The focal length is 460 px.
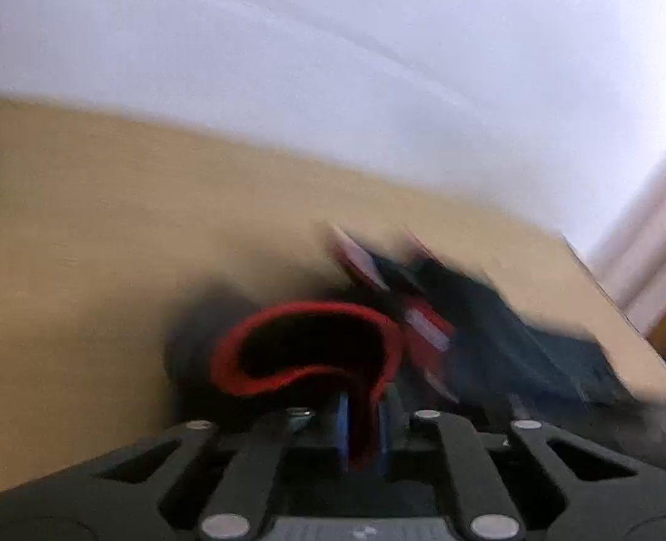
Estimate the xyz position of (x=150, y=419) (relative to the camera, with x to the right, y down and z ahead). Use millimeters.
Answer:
(-96, 77, 220)

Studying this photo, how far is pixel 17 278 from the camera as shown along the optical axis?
23.6cm

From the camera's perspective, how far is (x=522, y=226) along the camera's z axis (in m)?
0.811

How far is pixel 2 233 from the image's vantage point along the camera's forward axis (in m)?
0.252

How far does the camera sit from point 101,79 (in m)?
0.423

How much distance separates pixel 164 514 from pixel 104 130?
0.428m

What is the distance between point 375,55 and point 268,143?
6.89 inches

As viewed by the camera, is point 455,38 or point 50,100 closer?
point 50,100

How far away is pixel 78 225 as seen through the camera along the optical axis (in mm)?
296

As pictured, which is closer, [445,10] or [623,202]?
[445,10]

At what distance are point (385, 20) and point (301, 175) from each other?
0.224 meters

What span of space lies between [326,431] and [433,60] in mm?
588

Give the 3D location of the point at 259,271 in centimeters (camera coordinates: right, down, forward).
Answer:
(-5.7, 0.0, 35.5)

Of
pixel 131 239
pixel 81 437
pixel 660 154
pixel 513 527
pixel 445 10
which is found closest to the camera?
pixel 513 527

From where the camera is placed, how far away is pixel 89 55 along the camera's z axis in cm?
40.0

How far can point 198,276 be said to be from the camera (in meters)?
0.318

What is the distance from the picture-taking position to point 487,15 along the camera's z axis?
550 mm

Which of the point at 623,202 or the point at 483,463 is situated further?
the point at 623,202

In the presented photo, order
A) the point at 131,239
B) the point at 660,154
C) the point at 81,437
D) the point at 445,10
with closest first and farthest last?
the point at 81,437
the point at 131,239
the point at 445,10
the point at 660,154

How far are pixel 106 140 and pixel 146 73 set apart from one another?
10.4 cm

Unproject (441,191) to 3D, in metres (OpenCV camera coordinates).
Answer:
(0.173, -0.128, 0.725)

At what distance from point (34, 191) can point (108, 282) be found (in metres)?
0.109

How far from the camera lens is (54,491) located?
0.200ft
